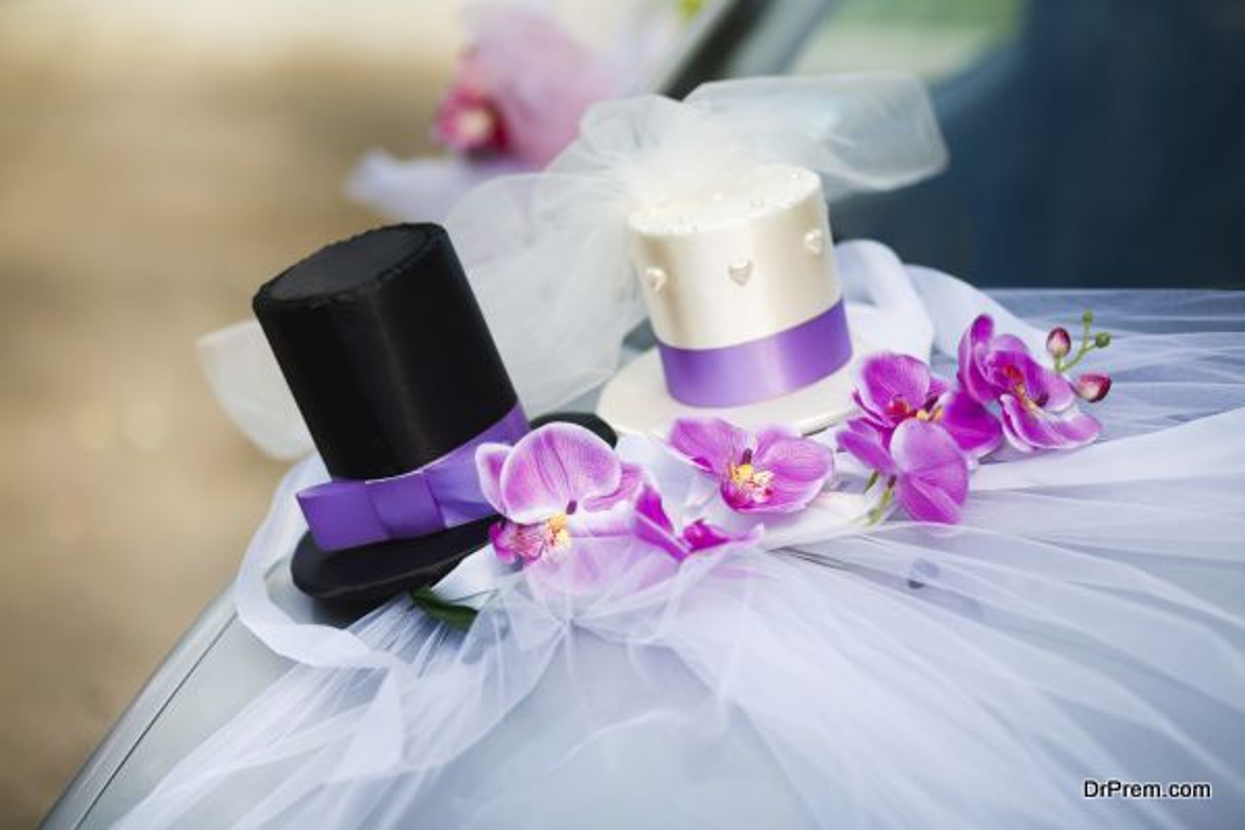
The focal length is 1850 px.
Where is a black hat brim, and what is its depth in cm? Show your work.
Location: (403, 555)
Opposite edges: (316, 596), (615, 434)
Span in the image = √((615 − 316)² + (596 − 434)²) = 340 px
True span ≈ 16.9 cm
Distance from the camera = focal length × true span ÷ span in the image = 1850 × 16.9 ÷ 340 = 92.0 cm
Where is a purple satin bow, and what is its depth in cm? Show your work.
Location: (405, 496)
Opposite edges: (312, 534), (528, 430)
Span in the image = √((528 − 312)² + (534 − 430)²) = 240 px
True span ≈ 12.0 cm
Distance from the camera = focal length × true span ÷ span in the image = 1850 × 12.0 ÷ 240 = 92.5 cm
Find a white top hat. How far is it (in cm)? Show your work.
Location: (737, 308)
Opposite edges: (712, 411), (775, 167)
Span in the image = √((775 − 712)² + (411 − 167)²) = 252 px
True span ≈ 13.0 cm
Distance from the camera = focal length × true span ÷ span in the image = 1850 × 13.0 ÷ 252 = 95.4 cm
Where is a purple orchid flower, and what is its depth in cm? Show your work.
Location: (555, 490)
Opposite edges: (488, 501), (642, 478)
Span in the image = √((642 − 488)² + (501 − 478)²) = 156 px
True span ≈ 7.3 cm
Distance from the camera = focal length × true span ÷ span in the image = 1850 × 7.3 ÷ 156 = 86.6 cm
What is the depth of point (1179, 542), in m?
0.84
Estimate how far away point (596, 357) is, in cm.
105.4
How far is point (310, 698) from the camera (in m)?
0.87
